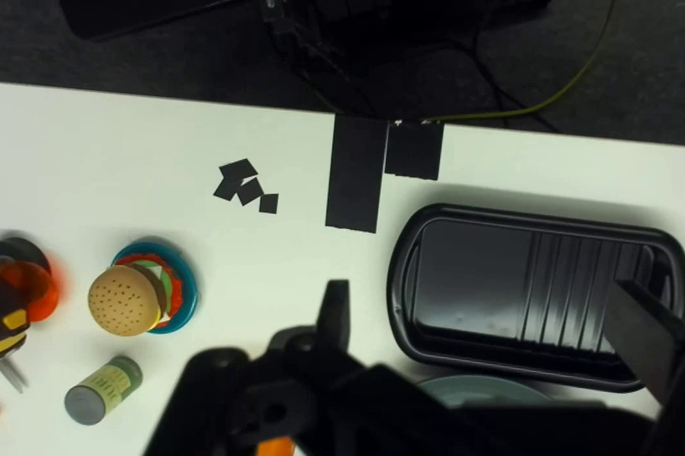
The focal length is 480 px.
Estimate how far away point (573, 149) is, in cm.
41.4
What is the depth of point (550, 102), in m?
1.130
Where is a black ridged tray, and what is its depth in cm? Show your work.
Position in the image: (471, 278)
Edges: (528, 377), (548, 216)
Size in the image = sqrt((548 - 528)^2 + (377 - 216)^2) = 162 px
True size: about 15.0 cm
Distance = focal length * true size / size in the image = 480 * 15.0 / 162 = 44.4 cm
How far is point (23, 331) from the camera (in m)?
0.477
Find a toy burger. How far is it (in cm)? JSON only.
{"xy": [126, 300], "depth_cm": 43.2}
